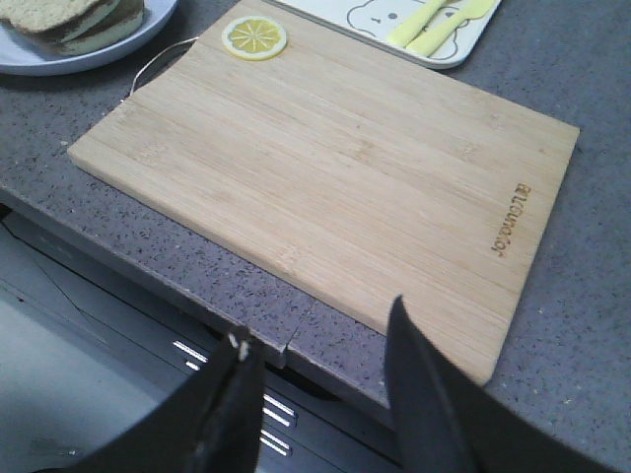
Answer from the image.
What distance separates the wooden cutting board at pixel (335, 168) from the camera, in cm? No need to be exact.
~37 cm
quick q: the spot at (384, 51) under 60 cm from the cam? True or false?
True
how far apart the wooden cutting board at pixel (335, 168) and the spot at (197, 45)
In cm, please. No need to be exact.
~18 cm
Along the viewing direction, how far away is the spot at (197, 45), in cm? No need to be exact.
~43 cm
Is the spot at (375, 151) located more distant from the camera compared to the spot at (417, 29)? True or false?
False
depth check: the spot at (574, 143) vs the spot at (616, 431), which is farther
The spot at (574, 143)
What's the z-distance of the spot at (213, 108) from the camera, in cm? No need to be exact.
~39 cm
